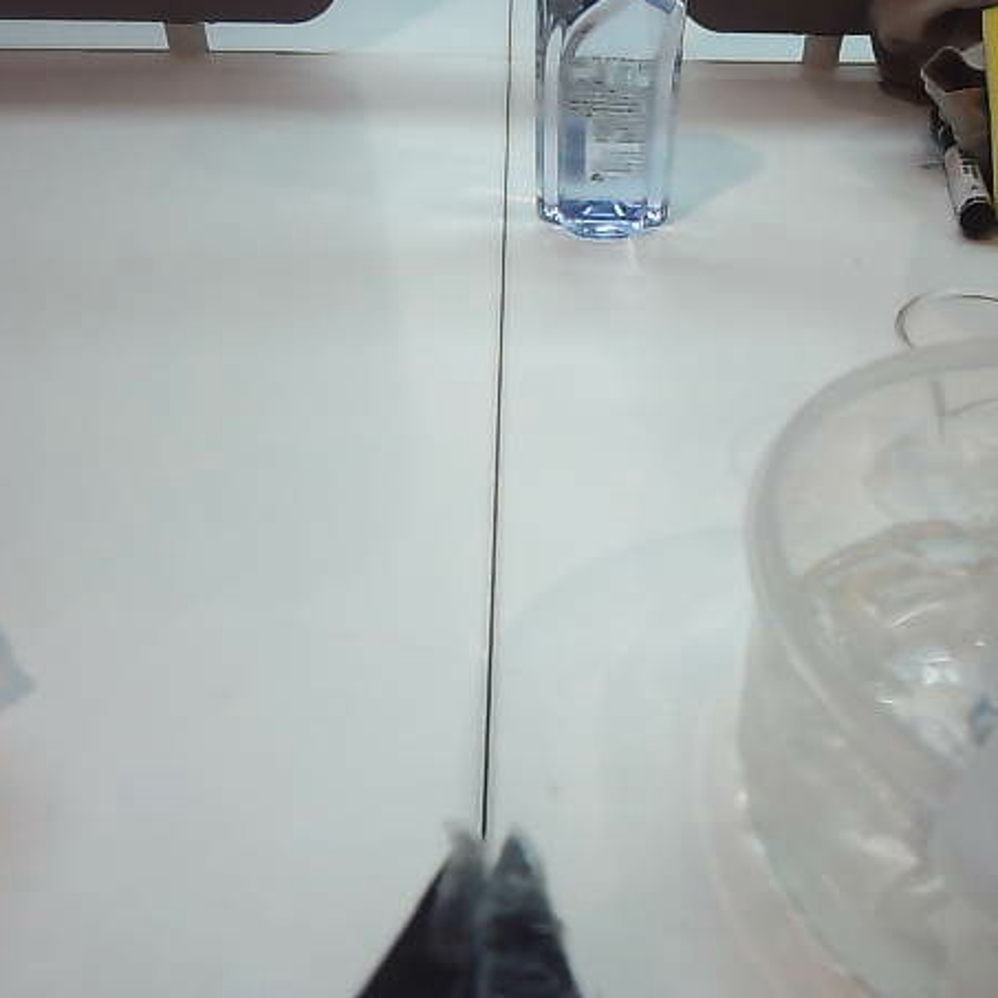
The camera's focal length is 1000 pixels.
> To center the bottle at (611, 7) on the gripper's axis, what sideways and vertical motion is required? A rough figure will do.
Move 0 in right and 1 in up to align with the bottle at (611, 7).
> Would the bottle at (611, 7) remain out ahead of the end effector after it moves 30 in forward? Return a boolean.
False
